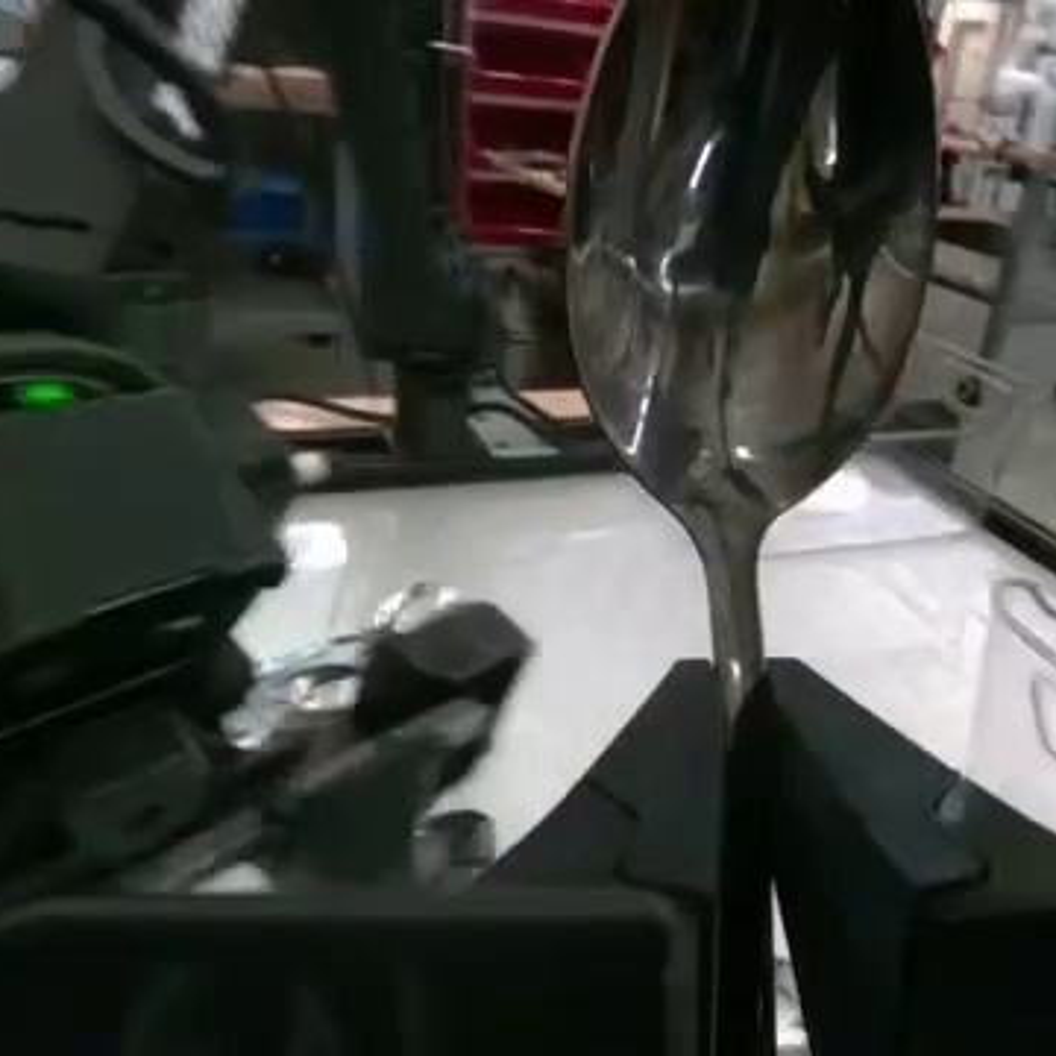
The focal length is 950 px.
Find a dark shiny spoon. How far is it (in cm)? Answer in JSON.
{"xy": [746, 203], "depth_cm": 10.2}
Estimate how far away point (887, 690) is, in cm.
48.3
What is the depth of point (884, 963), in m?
0.063
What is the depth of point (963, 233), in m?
3.640
